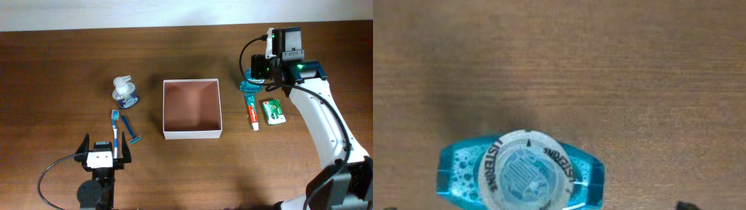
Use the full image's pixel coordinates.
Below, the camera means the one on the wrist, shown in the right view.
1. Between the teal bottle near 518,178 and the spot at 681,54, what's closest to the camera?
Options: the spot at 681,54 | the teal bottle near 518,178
the teal bottle near 518,178
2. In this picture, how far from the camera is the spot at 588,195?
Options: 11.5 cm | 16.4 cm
16.4 cm
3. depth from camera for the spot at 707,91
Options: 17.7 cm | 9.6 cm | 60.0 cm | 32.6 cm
32.6 cm
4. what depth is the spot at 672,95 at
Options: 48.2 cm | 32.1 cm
32.1 cm
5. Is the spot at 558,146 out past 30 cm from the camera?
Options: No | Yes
No
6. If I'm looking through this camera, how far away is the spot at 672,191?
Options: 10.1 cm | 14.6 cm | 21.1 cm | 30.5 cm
30.5 cm
